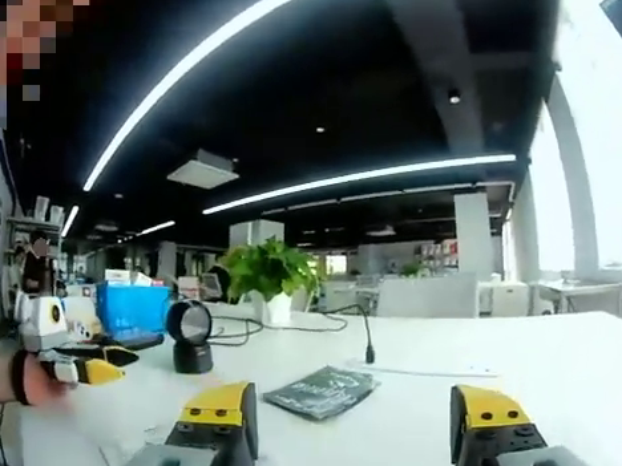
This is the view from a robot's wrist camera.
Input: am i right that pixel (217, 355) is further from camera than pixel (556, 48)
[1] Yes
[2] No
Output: [2]
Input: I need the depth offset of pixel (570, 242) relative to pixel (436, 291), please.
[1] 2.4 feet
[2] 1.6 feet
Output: [1]
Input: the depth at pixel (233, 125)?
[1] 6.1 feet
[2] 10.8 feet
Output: [2]
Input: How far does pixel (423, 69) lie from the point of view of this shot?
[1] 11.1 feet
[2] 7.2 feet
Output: [2]
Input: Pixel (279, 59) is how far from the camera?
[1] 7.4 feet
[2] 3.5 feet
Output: [1]
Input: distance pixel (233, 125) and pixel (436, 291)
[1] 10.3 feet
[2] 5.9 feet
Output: [1]
